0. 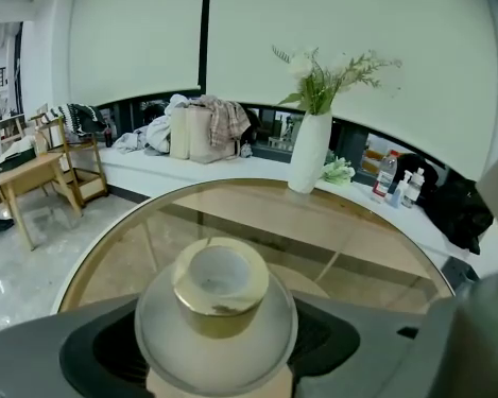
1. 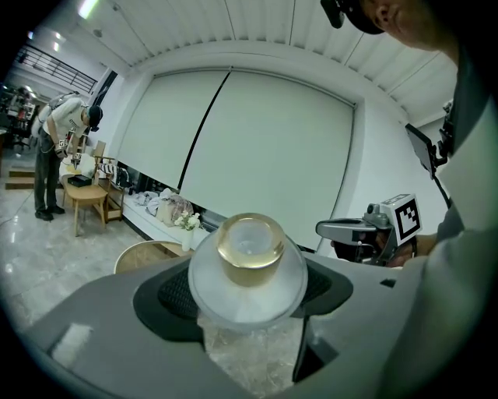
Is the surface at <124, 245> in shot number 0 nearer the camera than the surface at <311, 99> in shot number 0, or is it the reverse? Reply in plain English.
Closer: the surface at <124, 245> in shot number 0
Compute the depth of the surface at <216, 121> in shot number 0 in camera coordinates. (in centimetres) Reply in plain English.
About 67.4 centimeters from the camera.
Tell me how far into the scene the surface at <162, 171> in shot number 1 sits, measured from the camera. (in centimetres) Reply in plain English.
Around 134.6 centimeters.
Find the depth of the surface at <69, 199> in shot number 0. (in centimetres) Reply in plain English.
68.4 centimeters from the camera.
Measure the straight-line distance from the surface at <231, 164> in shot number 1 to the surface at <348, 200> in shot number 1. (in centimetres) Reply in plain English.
My estimate is 129.0 centimeters.
